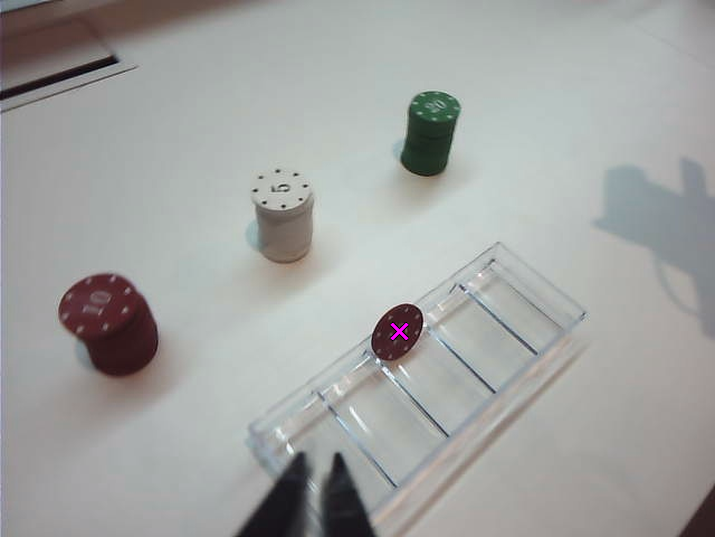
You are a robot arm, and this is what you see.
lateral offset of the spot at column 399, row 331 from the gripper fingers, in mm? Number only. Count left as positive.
-27
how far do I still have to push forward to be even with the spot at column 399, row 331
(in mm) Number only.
187
